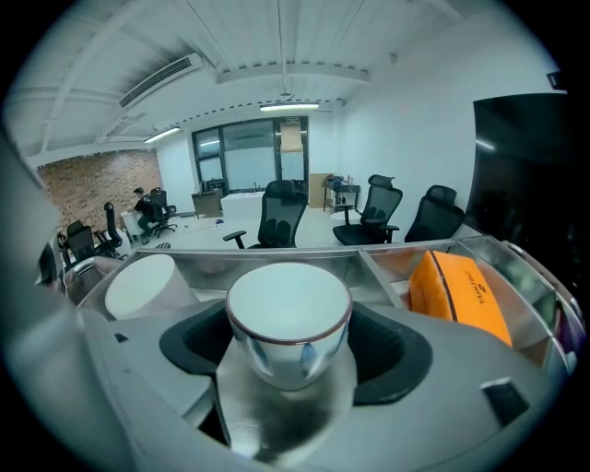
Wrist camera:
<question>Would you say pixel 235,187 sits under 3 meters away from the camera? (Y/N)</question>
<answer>N.</answer>
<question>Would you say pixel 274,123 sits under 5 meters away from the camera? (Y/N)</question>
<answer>Y.</answer>
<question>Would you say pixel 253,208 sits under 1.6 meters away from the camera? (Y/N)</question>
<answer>N.</answer>
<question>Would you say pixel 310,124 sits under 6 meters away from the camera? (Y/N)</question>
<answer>Y.</answer>
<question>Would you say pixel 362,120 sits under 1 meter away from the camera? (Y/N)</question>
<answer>N.</answer>
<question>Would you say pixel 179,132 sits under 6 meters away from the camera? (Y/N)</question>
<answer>Y.</answer>
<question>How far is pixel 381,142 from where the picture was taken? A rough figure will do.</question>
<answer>1.6 meters.</answer>
